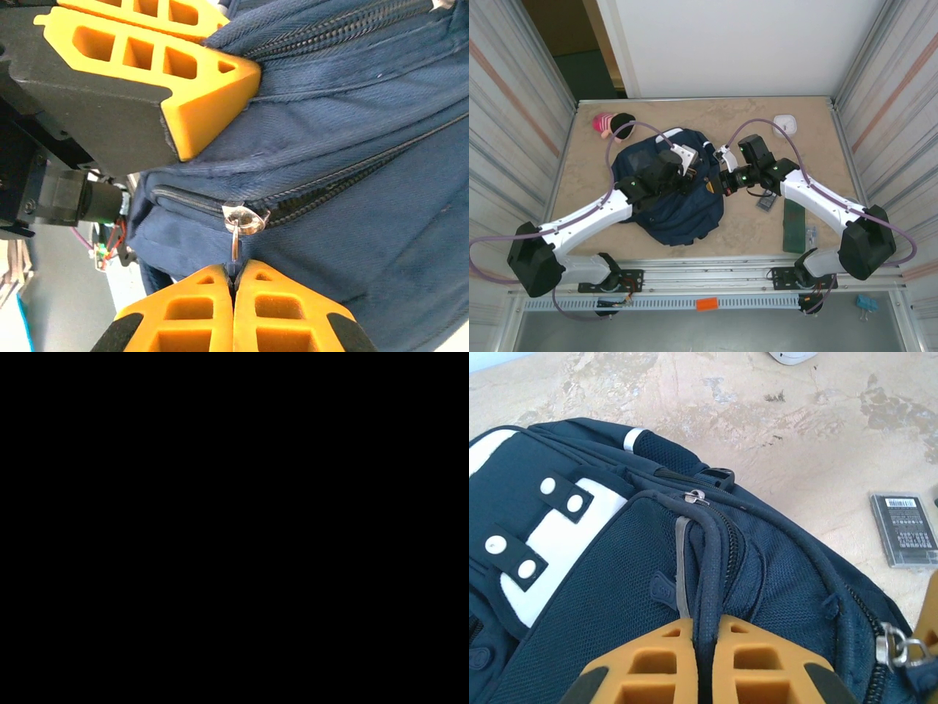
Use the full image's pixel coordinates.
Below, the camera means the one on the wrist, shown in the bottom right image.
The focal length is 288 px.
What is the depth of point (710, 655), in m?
0.07
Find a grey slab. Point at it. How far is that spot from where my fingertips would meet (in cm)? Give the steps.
Where the fingertips would meet: at (707, 634), depth ≈ 9.3 cm
Grey slab: at (905, 539), depth ≈ 31.1 cm
Ahead = object depth - fingertip depth = 31.1 - 9.3 = 21.8 cm
Right of the fingertips ≈ 22.3 cm
Down from the fingertips ≈ -2.2 cm
Total distance = √(ahead² + right² + down²) = √(21.8² + 22.3² + (-2.2)²) = 31.3 cm
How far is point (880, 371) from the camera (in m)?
0.45
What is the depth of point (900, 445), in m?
0.38
